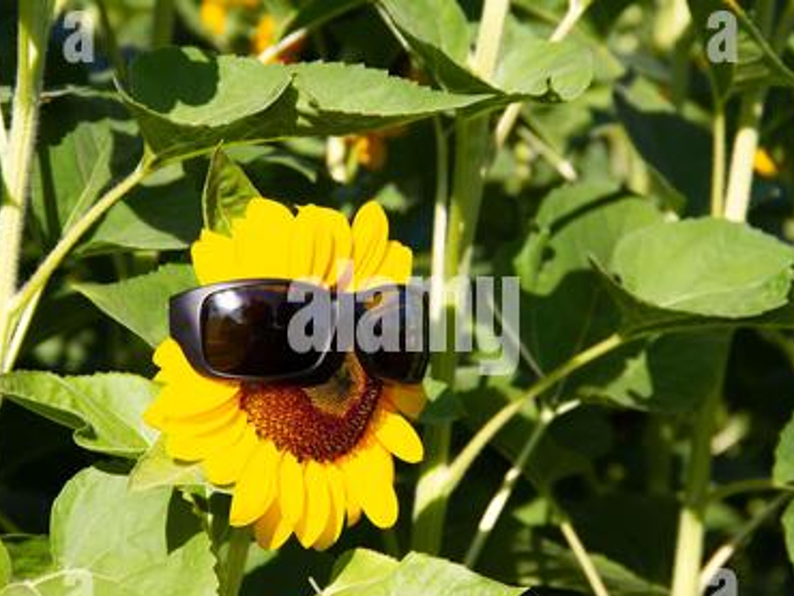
<question>Now determine: the spot at (593, 382) or the sunglasses lens at pixel (252, 333), which is farther from the camera?</question>
<answer>The spot at (593, 382)</answer>
<question>Give me the depth of the spot at (243, 425).</question>
<answer>Approximately 1.43 m</answer>
<question>Q: distance between the large green leaf at pixel (265, 99) and the black sunglasses at pixel (299, 331)?</question>
<answer>Approximately 0.16 m</answer>
<question>please estimate depth for the spot at (419, 228)</question>
<answer>Approximately 2.02 m</answer>
<question>Estimate the true distance between the sunglasses frame at pixel (314, 374) and the sunflower at pixel (284, 423).</question>
<answer>Approximately 0.03 m</answer>
<question>Any idea how far the spot at (593, 382) is from the sunglasses lens at pixel (252, 333)?</question>
<answer>Approximately 0.49 m</answer>
<question>distance the spot at (125, 414) and the spot at (243, 425)</question>
<answer>Approximately 0.10 m</answer>
